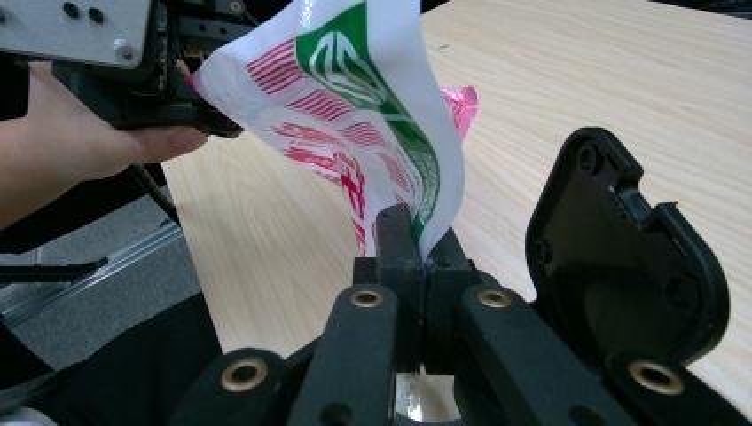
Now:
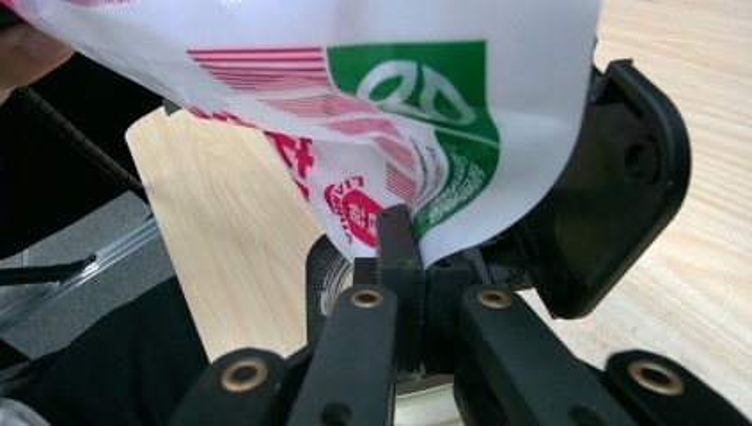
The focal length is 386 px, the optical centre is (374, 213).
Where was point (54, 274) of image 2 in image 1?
[66, 274]
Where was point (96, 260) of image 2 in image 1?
[108, 262]
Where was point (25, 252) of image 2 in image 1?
[39, 250]
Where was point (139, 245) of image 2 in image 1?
[151, 251]
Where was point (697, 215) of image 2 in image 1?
hidden
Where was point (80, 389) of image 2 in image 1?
[100, 403]
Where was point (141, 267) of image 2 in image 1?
[151, 272]
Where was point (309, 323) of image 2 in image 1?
hidden
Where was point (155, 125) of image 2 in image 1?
hidden
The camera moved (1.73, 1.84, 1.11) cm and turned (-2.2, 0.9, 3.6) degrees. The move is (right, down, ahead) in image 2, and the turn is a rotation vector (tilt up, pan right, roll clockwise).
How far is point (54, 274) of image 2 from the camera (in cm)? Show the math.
Match in image 1: (66, 274)
Lens distortion: small
Corrected for the turn = (66, 274) rotated by (2.2, -0.9, -3.6) degrees = (62, 279)
Parallax in x = 62 - 54 = 8 px, too small to triangulate
Depth ≈ 118.9 cm
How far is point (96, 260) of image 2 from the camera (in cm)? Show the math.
Match in image 1: (108, 262)
Lens distortion: small
Corrected for the turn = (108, 262) rotated by (2.2, -0.9, -3.6) degrees = (103, 264)
Parallax in x = 103 - 96 = 7 px, too small to triangulate
Depth ≈ 124.6 cm
